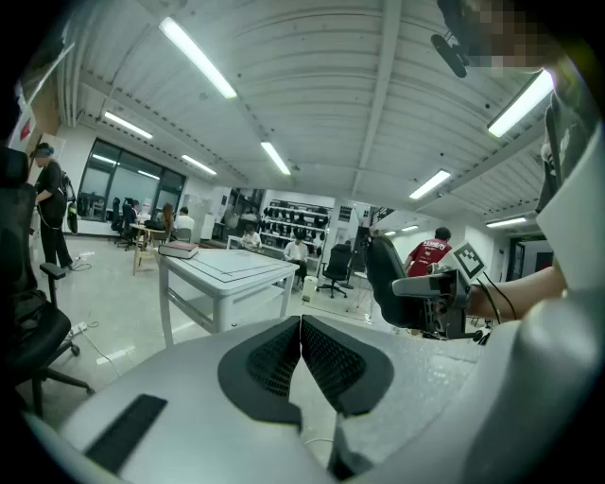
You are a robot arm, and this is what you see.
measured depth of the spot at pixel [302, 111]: 1.7 m
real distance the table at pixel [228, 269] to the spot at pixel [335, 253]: 3.2 m
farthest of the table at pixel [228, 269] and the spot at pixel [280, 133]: The spot at pixel [280, 133]
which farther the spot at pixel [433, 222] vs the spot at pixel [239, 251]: The spot at pixel [433, 222]
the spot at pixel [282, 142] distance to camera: 2.6 m
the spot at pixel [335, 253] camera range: 3.5 m
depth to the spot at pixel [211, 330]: 0.5 m
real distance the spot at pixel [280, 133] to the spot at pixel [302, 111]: 0.8 m
